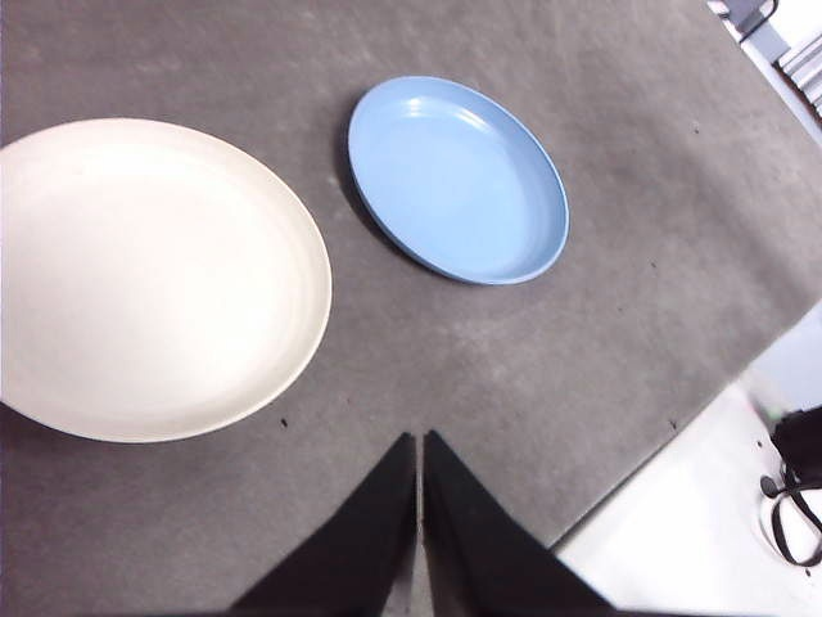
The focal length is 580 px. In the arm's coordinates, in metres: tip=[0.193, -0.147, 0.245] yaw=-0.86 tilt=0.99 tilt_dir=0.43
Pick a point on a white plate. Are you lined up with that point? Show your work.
White plate: at (148, 275)
Where the gripper would land, going straight down: (254, 590)
Error right in the picture ≈ -0.089 m
Error up in the picture ≈ 0.162 m
Picture right, in the arm's axes = (cos(yaw), sin(yaw)) = (cos(-0.86), sin(-0.86)) = (0.652, -0.758)
Picture up, in the arm's axes = (-sin(yaw), cos(yaw)) = (0.758, 0.652)
Move = error right × picture right + error up × picture up = -0.089 × (0.652, -0.758) + 0.162 × (0.758, 0.652) = (0.065, 0.173) m
Goal = tip + move = (0.193, -0.147) + (0.065, 0.173) = (0.258, 0.026) m
Length of the move = √(0.065² + 0.173²) = 0.185 m
Lined up (within 0.02 m)? 0.185 ≥ 0.02, so no
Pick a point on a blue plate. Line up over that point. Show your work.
Blue plate: at (459, 178)
Where the gripper would land, going straight down: (254, 590)
Error right in the picture ≈ 0.119 m
Error up in the picture ≈ 0.321 m
Picture right, in the arm's axes = (cos(yaw), sin(yaw)) = (cos(-0.86), sin(-0.86)) = (0.652, -0.758)
Picture up, in the arm's axes = (-sin(yaw), cos(yaw)) = (0.758, 0.652)
Move = error right × picture right + error up × picture up = 0.119 × (0.652, -0.758) + 0.321 × (0.758, 0.652) = (0.321, 0.119) m
Goal = tip + move = (0.193, -0.147) + (0.321, 0.119) = (0.514, -0.028) m
Length of the move = √(0.321² + 0.119²) = 0.342 m
Already lined up (within 0.02 m)? 0.342 ≥ 0.02, so no
